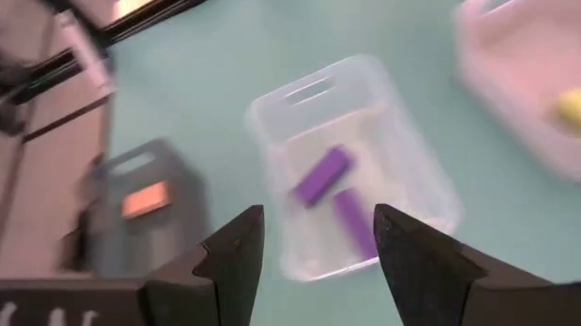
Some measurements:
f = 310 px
### Tell me which of point (371, 169) and point (153, 92) is more distant from the lens.
Looks like point (153, 92).

### Who is nearer to the camera, point (202, 248) or point (507, 105)?
It's point (202, 248).

### I'm trying to figure out if point (146, 222) or point (314, 166) is closer to the camera. Which?
The closer one is point (314, 166).

